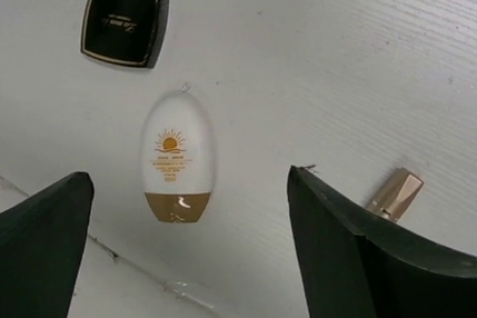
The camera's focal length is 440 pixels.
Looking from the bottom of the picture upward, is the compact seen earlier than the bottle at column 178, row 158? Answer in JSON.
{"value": "no"}
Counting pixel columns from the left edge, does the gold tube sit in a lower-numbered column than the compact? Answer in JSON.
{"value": "no"}
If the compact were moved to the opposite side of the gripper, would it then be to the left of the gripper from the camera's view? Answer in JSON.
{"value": "no"}
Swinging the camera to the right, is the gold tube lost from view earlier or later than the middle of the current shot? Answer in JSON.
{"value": "later"}
